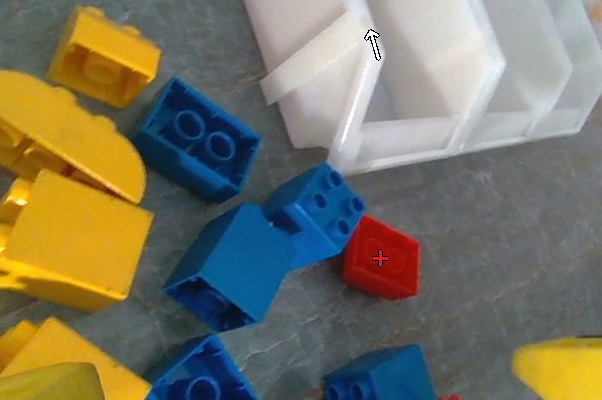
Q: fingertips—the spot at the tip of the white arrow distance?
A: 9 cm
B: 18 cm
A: B
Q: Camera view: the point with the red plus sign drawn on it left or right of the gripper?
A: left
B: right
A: B
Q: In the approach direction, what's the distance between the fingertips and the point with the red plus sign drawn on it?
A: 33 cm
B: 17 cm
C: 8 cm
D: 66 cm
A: B
